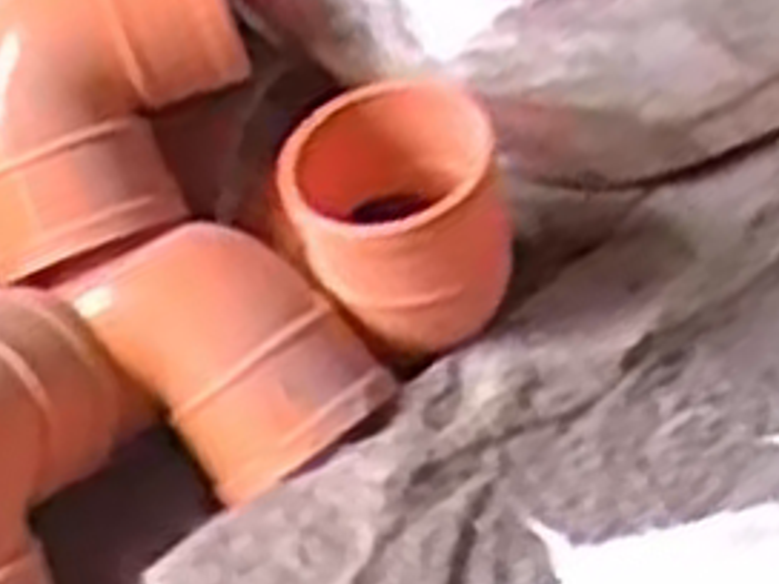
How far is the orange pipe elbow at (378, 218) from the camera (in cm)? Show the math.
Edge pixels: (401, 78), (399, 357)
True size: about 12.1 cm
Apparent size = sqrt((401 - 399)^2 + (357 - 78)^2) = 279 px
Focal length: about 2100 px
Distance = focal length * true size / apparent size = 2100 * 12.1 / 279 = 91.1 cm
